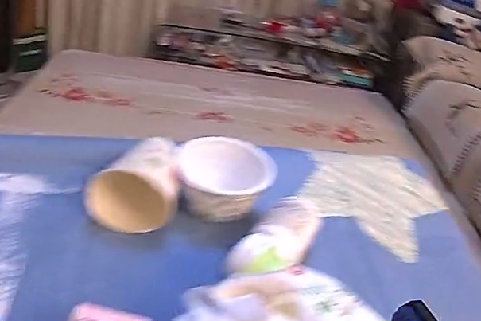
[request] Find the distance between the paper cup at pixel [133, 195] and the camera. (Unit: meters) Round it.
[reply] 0.44 m.
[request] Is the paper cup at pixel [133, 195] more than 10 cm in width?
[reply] No.
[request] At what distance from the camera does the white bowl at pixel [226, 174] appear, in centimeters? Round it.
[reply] 48 cm.
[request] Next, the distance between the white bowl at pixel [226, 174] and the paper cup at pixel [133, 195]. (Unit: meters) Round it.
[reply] 0.10 m.
